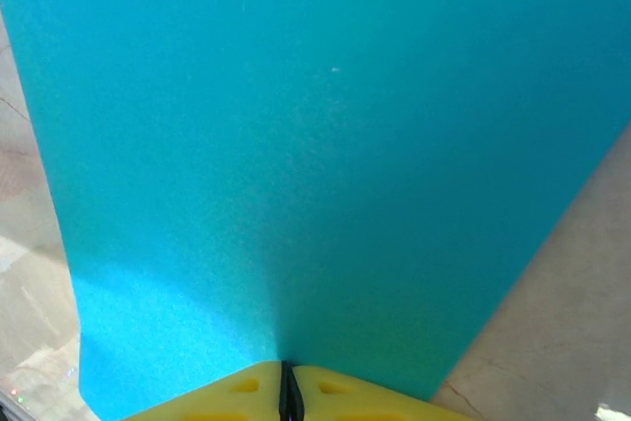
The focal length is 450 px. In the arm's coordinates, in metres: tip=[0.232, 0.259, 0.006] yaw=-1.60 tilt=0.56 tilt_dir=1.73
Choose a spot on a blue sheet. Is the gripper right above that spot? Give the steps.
Blue sheet: pixel (317, 145)
Spot straight below the gripper: (295, 383)
Gap right in the picture ≈ 0.005 m
Gap up in the picture ≈ 0.055 m
Picture right, in the arm's axes = (cos(yaw), sin(yaw)) = (cos(-1.60), sin(-1.60)) = (-0.029, -1.000)
Picture up, in the arm's axes = (-sin(yaw), cos(yaw)) = (1.000, -0.029)
Move = gap right × picture right + gap up × picture up = 0.005 × (-0.029, -1.000) + 0.055 × (1.000, -0.029) = (0.055, -0.007) m
Goal = tip + move = (0.232, 0.259) + (0.055, -0.007) = (0.287, 0.252) m
Distance to move = √(0.055² + (-0.007)²) = 0.055 m
Lined up (within 0.02 m)? 0.055 ≥ 0.02, so no
